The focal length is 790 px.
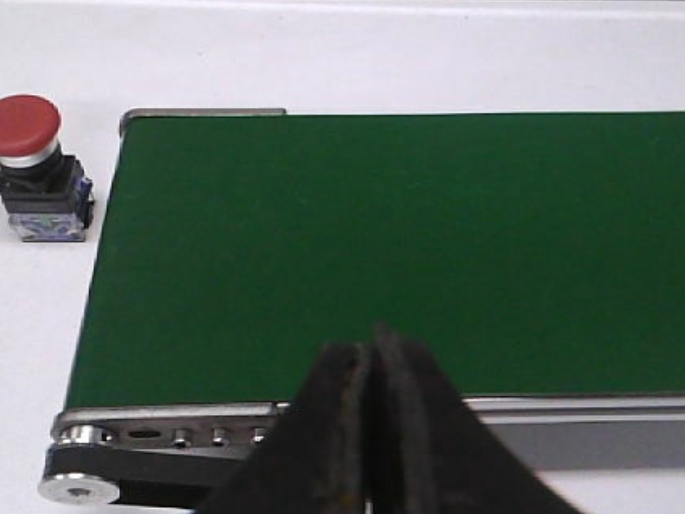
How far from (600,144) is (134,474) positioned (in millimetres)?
248

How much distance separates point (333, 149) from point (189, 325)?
10.9cm

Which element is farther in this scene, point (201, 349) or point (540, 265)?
point (540, 265)

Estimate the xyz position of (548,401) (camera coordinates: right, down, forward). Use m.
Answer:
(0.076, 0.053, 0.296)

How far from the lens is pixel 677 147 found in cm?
36.9

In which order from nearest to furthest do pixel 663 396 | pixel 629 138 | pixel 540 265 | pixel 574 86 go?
pixel 663 396
pixel 540 265
pixel 629 138
pixel 574 86

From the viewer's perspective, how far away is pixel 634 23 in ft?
1.740

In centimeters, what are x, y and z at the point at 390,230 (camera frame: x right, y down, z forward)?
(2.1, -1.2, 34.1)

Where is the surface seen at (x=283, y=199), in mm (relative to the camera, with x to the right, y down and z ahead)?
(-26, -25, 351)

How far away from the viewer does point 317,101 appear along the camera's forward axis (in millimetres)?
486

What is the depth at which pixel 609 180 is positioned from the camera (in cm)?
35.7

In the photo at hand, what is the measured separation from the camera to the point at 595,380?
0.299m

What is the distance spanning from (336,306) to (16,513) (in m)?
0.159

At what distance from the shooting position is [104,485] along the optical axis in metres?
0.283

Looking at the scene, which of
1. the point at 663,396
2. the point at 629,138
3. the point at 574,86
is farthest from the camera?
the point at 574,86

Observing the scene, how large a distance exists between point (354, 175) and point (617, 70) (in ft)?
0.784

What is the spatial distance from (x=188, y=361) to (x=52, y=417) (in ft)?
0.326

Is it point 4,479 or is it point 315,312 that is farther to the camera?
point 4,479

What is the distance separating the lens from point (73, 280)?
40.9cm

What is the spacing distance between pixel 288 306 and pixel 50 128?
147 millimetres

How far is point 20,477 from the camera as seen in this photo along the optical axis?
0.349 m

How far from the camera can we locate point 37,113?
1.222 ft

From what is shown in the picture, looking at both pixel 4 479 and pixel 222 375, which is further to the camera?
pixel 4 479
